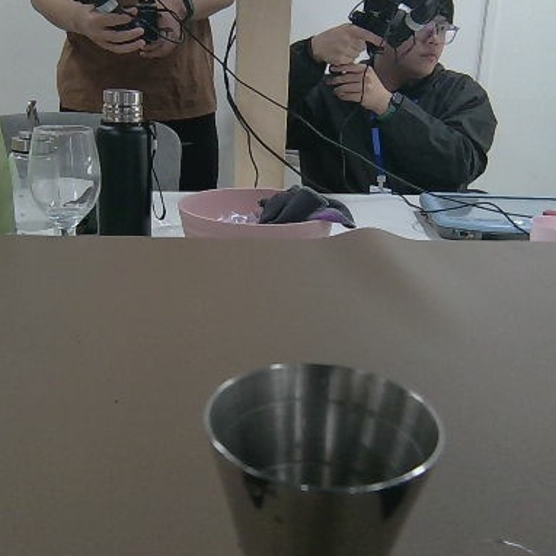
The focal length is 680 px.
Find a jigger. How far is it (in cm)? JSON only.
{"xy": [328, 449], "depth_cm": 15.5}
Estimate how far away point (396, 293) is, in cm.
53.9
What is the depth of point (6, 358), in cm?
40.8
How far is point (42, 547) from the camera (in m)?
0.259
